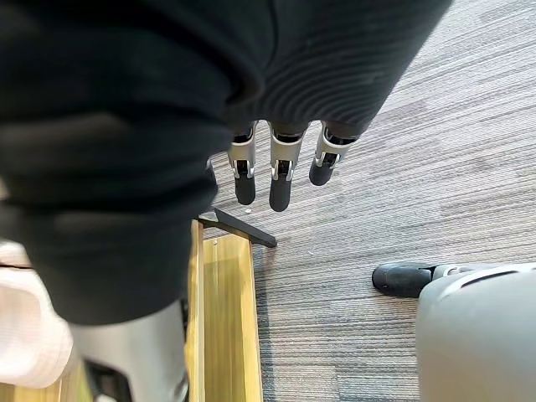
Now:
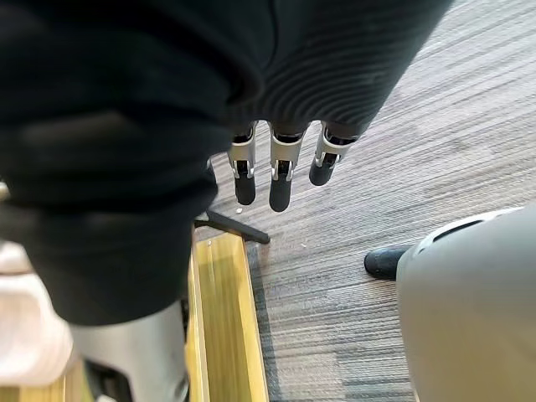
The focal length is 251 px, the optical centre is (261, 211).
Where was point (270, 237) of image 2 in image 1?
[278, 241]
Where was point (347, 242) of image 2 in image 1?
[355, 254]
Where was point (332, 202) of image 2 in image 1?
[345, 211]
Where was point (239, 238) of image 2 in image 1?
[246, 239]
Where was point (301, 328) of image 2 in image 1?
[302, 337]
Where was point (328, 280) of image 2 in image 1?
[333, 291]
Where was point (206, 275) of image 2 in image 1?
[210, 275]
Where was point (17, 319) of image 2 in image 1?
[17, 315]
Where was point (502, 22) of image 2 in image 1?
out of view
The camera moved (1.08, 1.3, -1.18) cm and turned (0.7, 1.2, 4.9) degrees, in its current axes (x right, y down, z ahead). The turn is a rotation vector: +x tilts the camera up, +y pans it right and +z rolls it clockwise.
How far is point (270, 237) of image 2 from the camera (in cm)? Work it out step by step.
In image 1: (278, 241)
Lens distortion: small
With the camera's turn undone = (278, 241) rotated by (-0.7, -1.2, -4.9) degrees = (275, 243)
Shift in y = 243 - 237 = 6 px, too small to triangulate
Depth ≈ 64.3 cm
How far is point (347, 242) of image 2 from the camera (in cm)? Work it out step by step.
In image 1: (355, 254)
Lens distortion: small
With the camera's turn undone = (355, 254) rotated by (-0.7, -1.2, -4.9) degrees = (353, 249)
Shift in y = 249 - 242 = 7 px, too small to triangulate
Depth ≈ 55.8 cm
